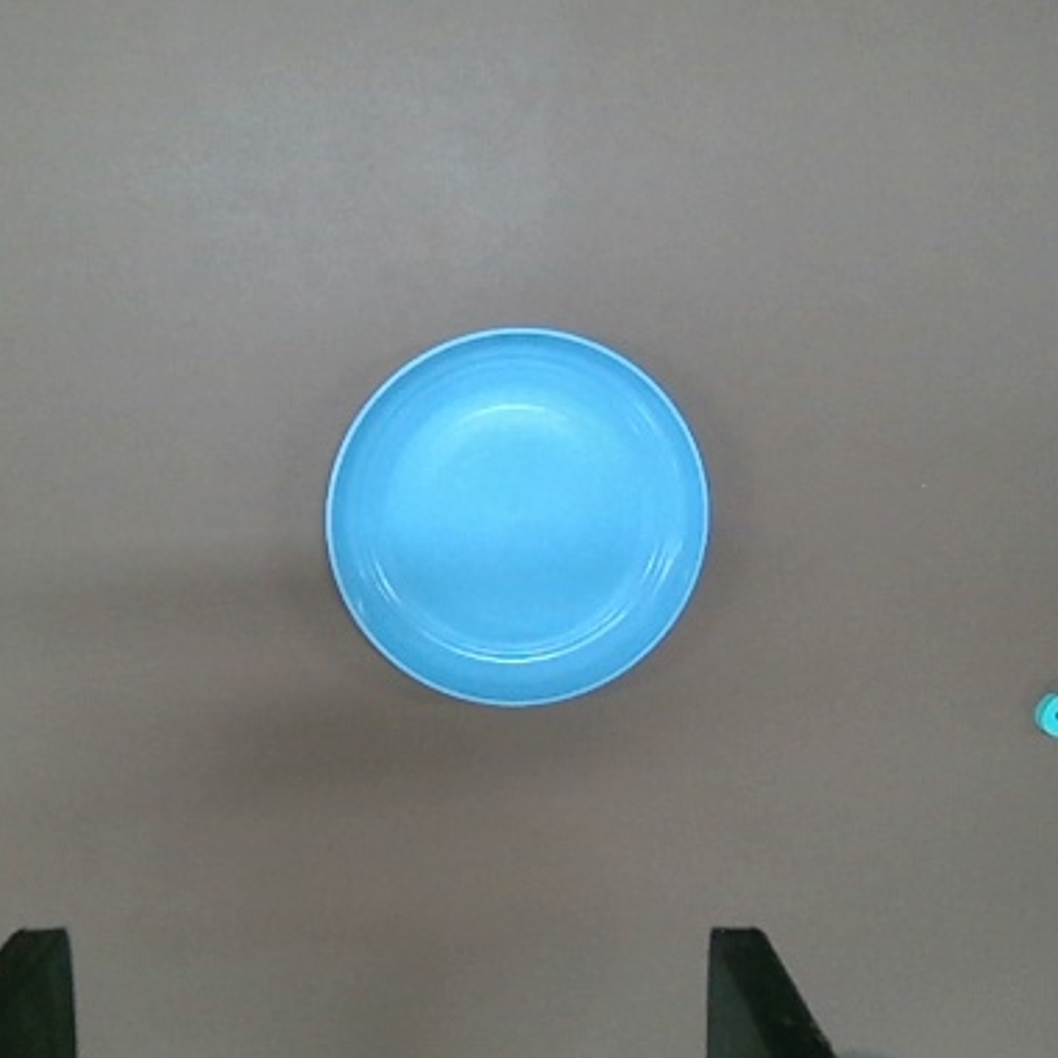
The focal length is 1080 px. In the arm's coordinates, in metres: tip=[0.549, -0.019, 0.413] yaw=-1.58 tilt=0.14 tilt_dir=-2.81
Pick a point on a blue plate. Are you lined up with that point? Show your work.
Blue plate: at (519, 483)
Going straight down, the gripper lands at: (406, 493)
Error right in the image: about 0.059 m
Error up in the image: about 0.005 m
Image right, in the arm's axes = (cos(yaw), sin(yaw)) = (cos(-1.58), sin(-1.58)) = (-0.009, -1.000)
Image up, in the arm's axes = (-sin(yaw), cos(yaw)) = (1.000, -0.009)
Move = error right * image right + error up * image up = 0.059 * (-0.009, -1.000) + 0.005 * (1.000, -0.009) = (0.004, -0.059) m
Target = tip + move = (0.549, -0.019) + (0.004, -0.059) = (0.553, -0.078) m
Distance to move = sqrt(0.004^2 + (-0.059)^2) = 0.059 m
Lined up (within 0.02 m)? 0.059 >= 0.02, so no
